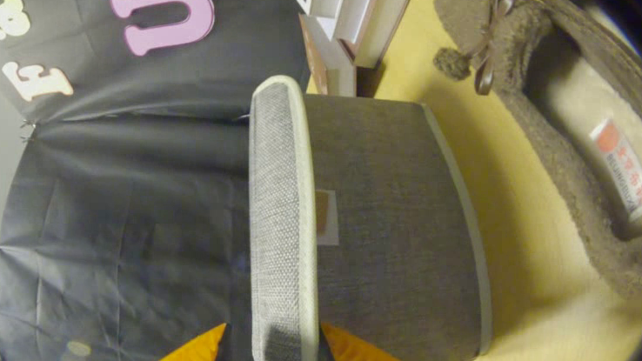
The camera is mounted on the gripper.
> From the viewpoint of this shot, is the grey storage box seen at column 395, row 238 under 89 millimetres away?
no
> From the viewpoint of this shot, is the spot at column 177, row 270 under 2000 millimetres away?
yes
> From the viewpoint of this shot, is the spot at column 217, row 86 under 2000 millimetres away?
yes
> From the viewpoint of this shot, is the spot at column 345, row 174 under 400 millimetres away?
yes
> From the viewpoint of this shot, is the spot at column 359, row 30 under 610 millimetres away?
yes
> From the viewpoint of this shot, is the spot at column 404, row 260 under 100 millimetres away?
no
